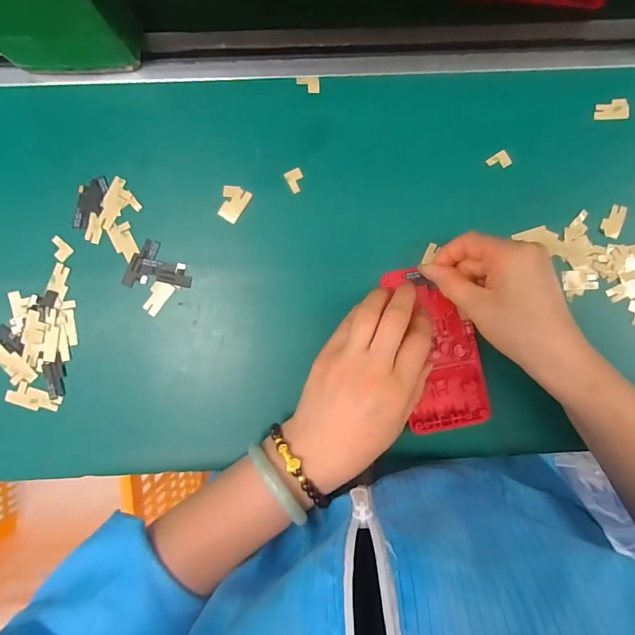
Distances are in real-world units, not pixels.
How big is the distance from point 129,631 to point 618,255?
1.396 feet

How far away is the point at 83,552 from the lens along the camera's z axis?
1.000ft

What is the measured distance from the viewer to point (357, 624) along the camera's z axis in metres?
0.175

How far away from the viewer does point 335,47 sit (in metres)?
0.317

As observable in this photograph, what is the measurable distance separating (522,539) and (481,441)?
0.350ft

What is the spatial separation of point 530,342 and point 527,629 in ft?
0.480

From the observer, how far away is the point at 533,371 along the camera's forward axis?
26.2 cm

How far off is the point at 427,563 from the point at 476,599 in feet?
0.080

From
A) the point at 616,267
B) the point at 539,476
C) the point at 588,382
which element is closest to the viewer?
the point at 588,382

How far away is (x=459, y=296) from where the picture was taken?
281mm

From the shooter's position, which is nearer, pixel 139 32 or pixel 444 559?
pixel 444 559

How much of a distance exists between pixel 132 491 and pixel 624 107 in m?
0.777

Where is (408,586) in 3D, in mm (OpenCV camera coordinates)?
(41, 119, 191)

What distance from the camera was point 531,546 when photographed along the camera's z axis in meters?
0.215

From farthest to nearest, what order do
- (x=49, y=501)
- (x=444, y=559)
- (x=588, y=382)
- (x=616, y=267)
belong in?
(x=49, y=501) → (x=616, y=267) → (x=588, y=382) → (x=444, y=559)

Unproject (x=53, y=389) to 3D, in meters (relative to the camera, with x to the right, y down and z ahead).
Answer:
(-0.198, 0.053, 0.325)

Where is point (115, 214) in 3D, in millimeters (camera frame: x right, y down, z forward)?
(-155, -81, 320)

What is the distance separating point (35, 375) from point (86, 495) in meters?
1.016

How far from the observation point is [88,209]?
1.049 ft

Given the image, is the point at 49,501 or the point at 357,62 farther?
the point at 49,501

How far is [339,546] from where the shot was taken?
21.4cm

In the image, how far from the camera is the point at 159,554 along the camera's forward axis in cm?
27.6

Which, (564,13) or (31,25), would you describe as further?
(564,13)
